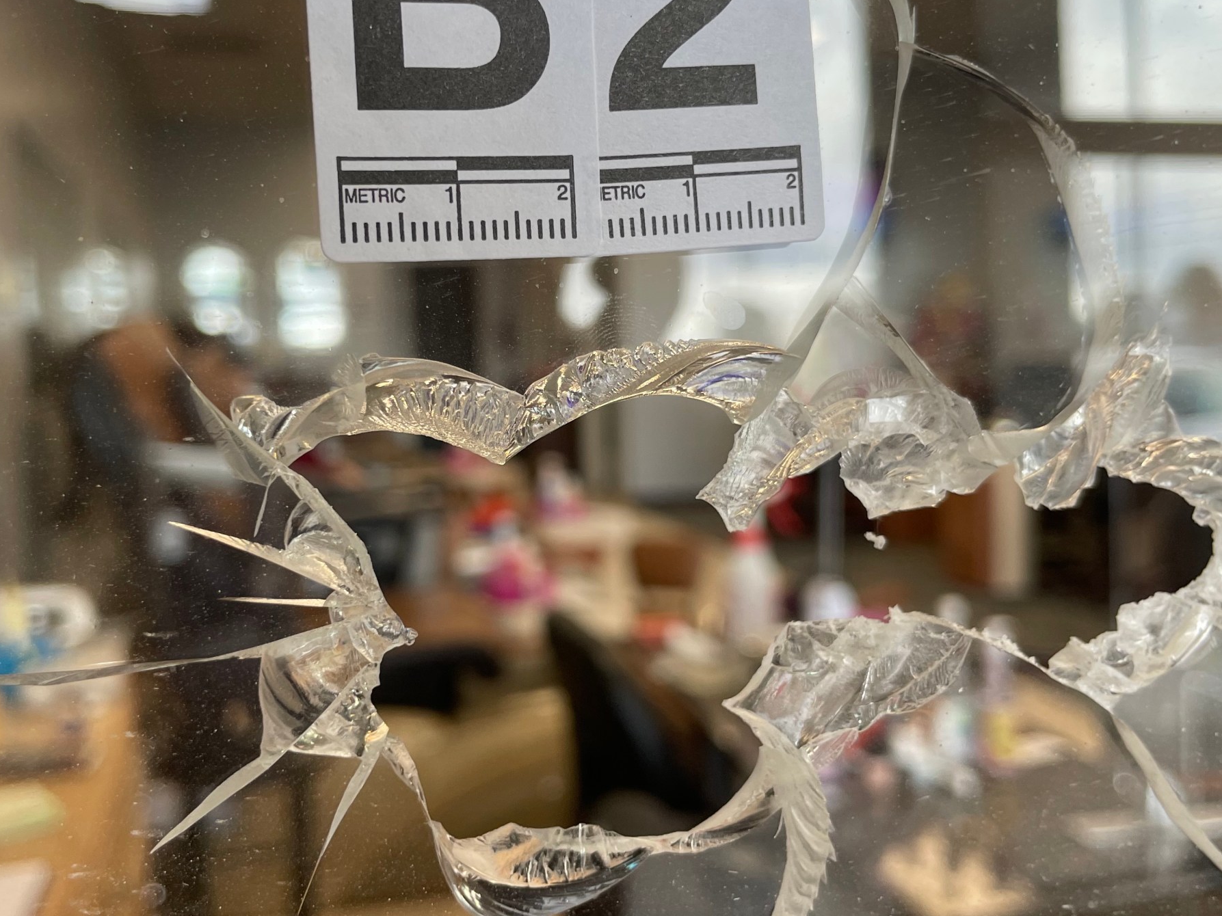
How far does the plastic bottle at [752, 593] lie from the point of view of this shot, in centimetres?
about 178.6 centimetres
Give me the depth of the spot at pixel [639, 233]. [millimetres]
about 682 millimetres
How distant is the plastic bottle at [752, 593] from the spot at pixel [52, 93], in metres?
about 1.338 metres
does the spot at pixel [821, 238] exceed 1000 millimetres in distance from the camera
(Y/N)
N
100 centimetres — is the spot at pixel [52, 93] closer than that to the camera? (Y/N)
Y
